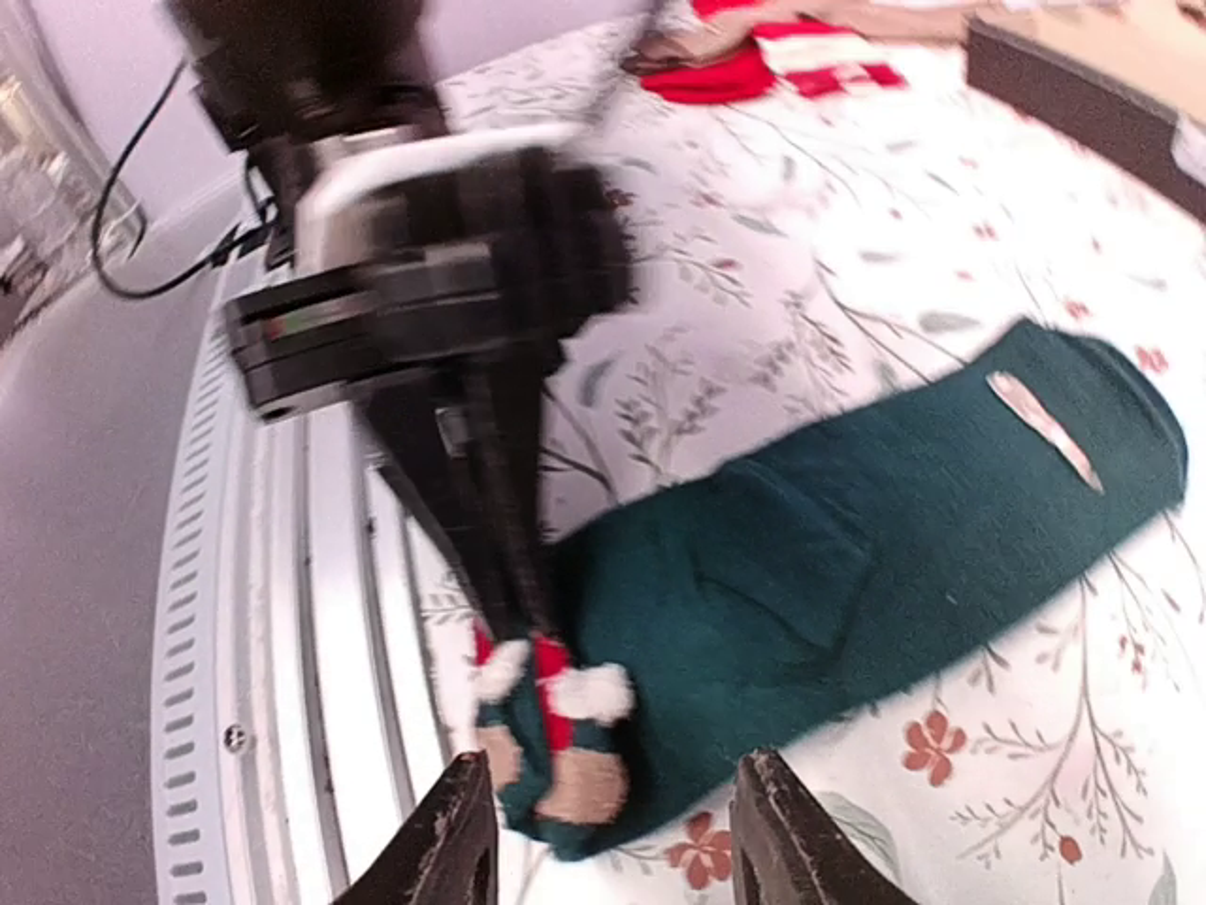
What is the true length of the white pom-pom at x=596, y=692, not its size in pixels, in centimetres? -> ~2.0 cm
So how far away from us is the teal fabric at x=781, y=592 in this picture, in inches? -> ~6.2 in
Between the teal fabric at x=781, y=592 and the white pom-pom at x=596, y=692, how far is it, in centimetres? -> ~5.3 cm
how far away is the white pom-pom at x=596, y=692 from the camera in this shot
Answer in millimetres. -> ~146 mm
